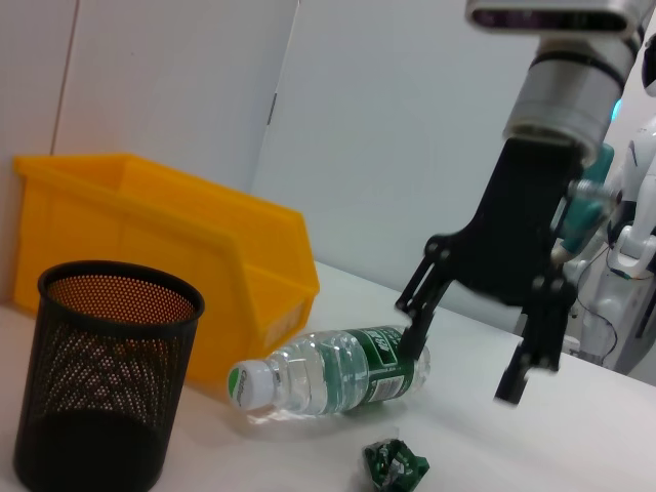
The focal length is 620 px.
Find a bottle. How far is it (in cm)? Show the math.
Position in the image: (326, 371)
Edges: (324, 332), (333, 412)
Size in the image = sqrt((333 - 324)**2 + (412 - 332)**2) = 81 px
Real size ~ 5.7 cm
Distance = focal length * real size / size in the image = 620 * 5.7 / 81 = 43.6 cm
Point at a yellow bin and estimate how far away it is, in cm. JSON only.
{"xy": [121, 207], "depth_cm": 44.3}
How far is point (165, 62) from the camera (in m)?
0.592
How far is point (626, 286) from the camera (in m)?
1.751
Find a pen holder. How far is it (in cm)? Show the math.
Position in the image: (117, 323)
Edges: (29, 370), (180, 391)
Size in the image = sqrt((180 - 29)**2 + (391 - 370)**2) = 152 px
Real size ~ 7.5 cm
Distance = focal length * real size / size in the image = 620 * 7.5 / 152 = 30.6 cm
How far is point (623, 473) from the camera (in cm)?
51.5
